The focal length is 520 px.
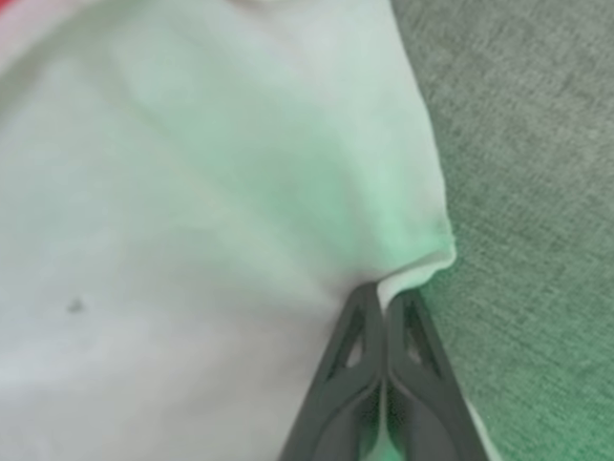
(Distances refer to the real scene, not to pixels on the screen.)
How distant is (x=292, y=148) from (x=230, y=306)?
0.028 meters

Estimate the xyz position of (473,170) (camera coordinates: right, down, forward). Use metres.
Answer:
(0.030, -0.011, 0.090)

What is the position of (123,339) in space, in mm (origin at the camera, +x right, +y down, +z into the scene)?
(-30, 18, 90)

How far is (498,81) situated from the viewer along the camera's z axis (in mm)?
89

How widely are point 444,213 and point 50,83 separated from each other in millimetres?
66

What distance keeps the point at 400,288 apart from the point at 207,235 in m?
0.033

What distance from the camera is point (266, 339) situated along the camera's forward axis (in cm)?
9.0

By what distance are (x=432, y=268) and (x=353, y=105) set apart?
0.099ft

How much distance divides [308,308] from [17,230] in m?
0.047

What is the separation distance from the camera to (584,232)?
3.55 inches

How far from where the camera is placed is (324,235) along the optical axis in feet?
0.287

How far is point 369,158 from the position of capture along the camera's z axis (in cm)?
8.5

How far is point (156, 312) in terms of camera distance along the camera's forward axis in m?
0.089

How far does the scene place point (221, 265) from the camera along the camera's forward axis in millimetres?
88

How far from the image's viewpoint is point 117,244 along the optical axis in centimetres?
8.7

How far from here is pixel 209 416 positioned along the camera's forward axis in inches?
3.61

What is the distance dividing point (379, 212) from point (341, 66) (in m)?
0.025

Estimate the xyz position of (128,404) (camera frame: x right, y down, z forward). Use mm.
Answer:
(-29, 29, 91)
